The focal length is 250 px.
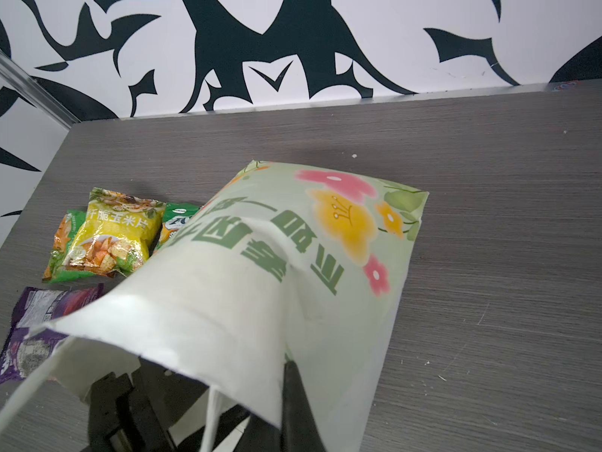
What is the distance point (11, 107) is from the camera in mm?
553

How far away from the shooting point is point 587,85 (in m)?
0.392

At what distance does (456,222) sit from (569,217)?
0.389ft

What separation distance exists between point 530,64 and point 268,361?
549mm

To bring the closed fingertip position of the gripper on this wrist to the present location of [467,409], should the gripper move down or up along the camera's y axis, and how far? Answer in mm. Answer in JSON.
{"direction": "down", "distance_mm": 121}

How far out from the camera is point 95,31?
1.475ft

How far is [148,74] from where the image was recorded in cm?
51.1

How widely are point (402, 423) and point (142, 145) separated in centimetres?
63.1

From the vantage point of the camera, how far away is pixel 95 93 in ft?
1.874

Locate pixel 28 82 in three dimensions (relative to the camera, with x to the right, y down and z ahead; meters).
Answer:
(-0.641, -0.318, 0.562)

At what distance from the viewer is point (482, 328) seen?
11.30 inches

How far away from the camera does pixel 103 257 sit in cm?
37.2

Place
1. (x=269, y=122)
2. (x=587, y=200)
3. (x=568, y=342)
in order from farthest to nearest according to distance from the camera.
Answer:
1. (x=269, y=122)
2. (x=587, y=200)
3. (x=568, y=342)

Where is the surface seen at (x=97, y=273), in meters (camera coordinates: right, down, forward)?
(-0.321, 0.070, 0.381)

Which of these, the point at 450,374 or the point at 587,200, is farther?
the point at 587,200

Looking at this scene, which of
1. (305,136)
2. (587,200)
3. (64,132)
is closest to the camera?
(587,200)

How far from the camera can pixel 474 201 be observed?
346mm

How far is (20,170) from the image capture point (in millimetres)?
574

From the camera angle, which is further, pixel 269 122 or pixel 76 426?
pixel 269 122

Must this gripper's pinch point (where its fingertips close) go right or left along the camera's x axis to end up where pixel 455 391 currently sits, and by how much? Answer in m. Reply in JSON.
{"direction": "right", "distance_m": 0.166}

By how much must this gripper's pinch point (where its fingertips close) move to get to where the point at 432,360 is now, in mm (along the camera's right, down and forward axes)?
(149, 87, 190)

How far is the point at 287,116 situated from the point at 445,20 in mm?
268

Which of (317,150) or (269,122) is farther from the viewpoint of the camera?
(269,122)

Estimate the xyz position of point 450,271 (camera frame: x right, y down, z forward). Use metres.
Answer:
(0.181, 0.052, 0.317)

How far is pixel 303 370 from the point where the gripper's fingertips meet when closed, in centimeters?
1.9

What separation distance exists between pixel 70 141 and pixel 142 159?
0.265 meters

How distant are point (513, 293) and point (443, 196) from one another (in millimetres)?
133
